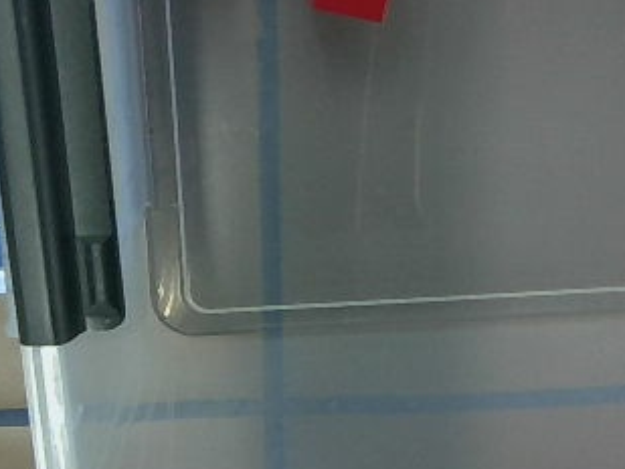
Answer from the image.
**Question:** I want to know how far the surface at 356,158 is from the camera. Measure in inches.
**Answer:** It's 17.8 inches away.

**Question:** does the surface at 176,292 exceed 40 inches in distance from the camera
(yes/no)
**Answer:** no

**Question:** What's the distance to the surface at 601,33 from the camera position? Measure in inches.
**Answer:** The depth is 17.5 inches.

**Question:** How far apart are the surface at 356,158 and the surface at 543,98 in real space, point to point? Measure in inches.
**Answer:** Straight line: 3.6 inches.

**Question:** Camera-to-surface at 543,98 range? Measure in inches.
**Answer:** Estimated at 17.8 inches.

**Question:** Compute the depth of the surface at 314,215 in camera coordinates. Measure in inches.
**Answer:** I'd say 18.0 inches.

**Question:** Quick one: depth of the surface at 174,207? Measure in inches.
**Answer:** Roughly 17.7 inches.

